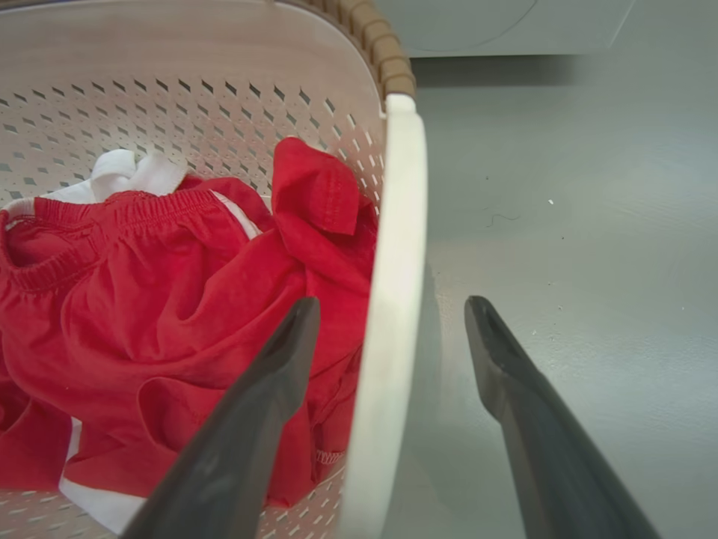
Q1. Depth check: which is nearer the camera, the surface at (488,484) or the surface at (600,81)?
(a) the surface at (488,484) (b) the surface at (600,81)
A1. a

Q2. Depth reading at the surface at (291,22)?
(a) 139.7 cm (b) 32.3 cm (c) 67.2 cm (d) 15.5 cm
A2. d

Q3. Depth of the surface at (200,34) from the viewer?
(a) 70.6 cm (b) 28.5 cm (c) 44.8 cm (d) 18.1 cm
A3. d

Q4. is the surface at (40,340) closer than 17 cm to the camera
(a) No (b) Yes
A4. a

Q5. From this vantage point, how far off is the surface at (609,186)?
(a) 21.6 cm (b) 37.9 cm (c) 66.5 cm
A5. a

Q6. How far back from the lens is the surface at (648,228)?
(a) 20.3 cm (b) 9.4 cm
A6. a

